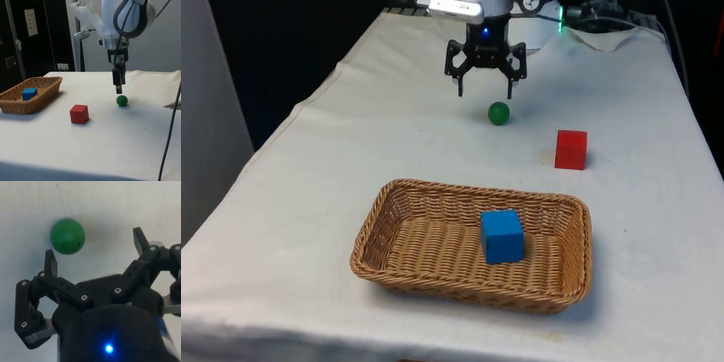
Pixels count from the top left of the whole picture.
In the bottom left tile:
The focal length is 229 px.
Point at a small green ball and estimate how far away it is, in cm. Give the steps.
Position in the image: (67, 236)
Edge pixels: (62, 218), (72, 254)
Size in the image = √((72 - 62)² + (254 - 218)²) = 37 px
Physical size ≈ 4.4 cm
Depth = focal length × physical size / size in the image = 229 × 4.4 / 37 = 27.2 cm
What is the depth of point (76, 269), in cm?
34.8
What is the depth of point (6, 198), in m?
0.265
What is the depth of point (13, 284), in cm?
36.1
